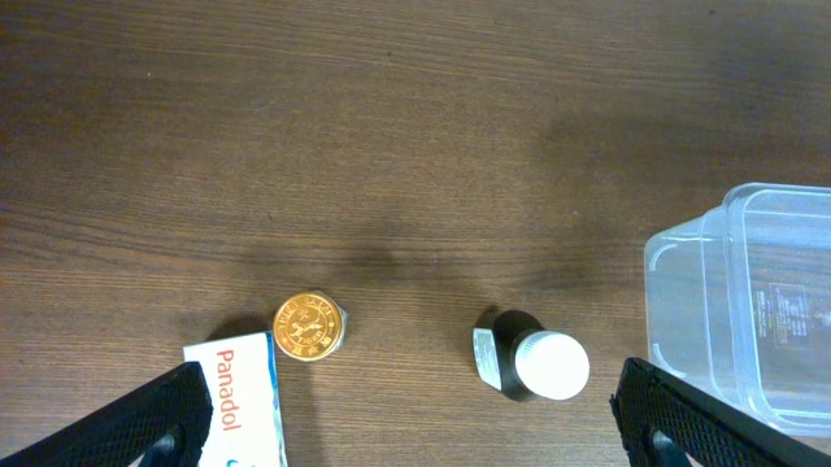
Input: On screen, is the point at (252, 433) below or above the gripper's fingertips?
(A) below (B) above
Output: (A) below
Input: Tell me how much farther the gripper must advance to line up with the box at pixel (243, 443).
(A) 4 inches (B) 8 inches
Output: (A) 4 inches
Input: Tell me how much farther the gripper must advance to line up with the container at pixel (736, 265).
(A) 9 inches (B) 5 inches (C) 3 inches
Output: (B) 5 inches
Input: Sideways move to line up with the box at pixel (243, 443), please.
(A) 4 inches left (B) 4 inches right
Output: (A) 4 inches left
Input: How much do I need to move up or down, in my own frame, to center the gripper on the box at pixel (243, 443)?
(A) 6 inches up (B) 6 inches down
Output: (B) 6 inches down
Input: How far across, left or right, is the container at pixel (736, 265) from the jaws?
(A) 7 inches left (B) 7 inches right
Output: (B) 7 inches right
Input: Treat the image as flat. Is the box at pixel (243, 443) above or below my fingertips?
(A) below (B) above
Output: (A) below
